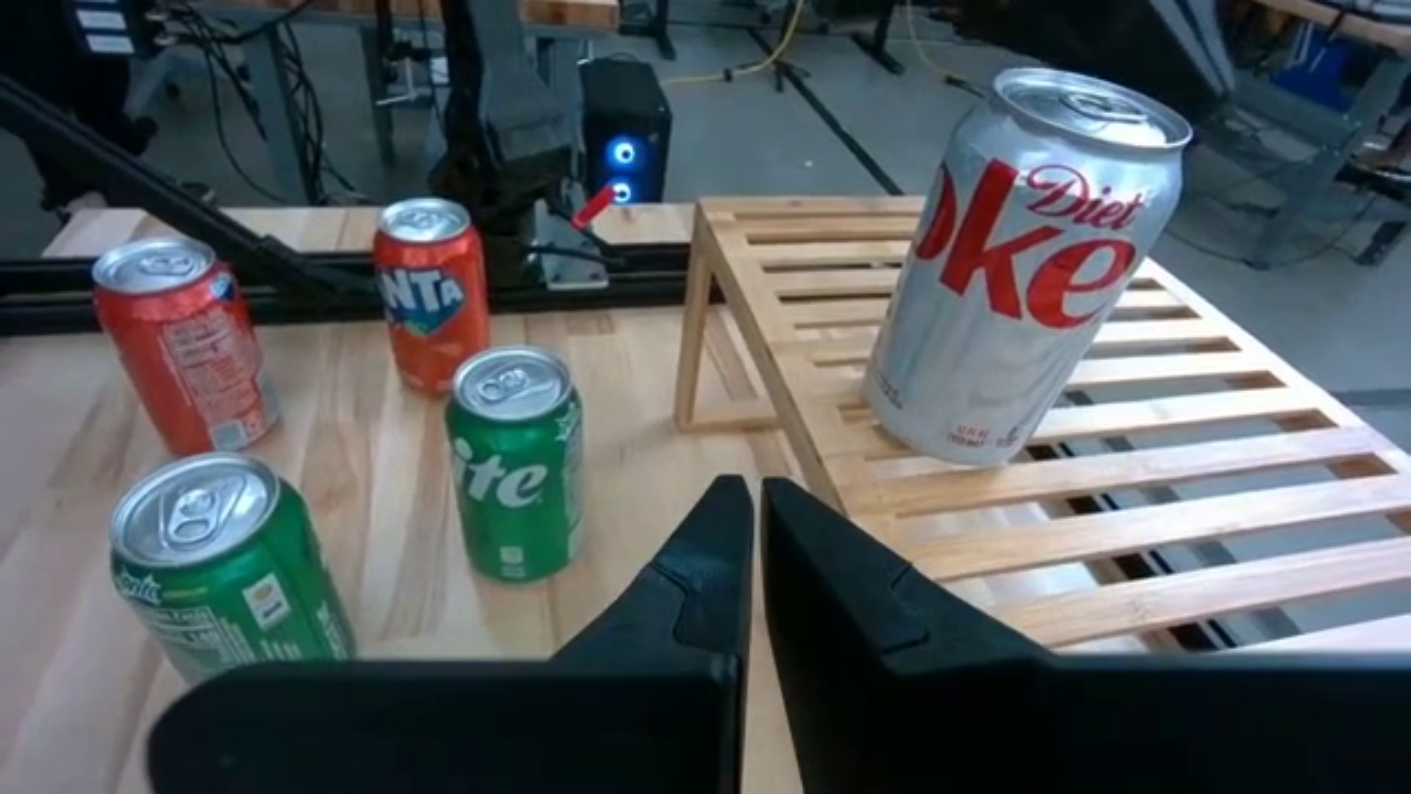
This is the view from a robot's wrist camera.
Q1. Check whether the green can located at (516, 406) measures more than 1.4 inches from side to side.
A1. Yes.

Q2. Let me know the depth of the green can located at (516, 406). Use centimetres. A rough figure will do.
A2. 32 centimetres.

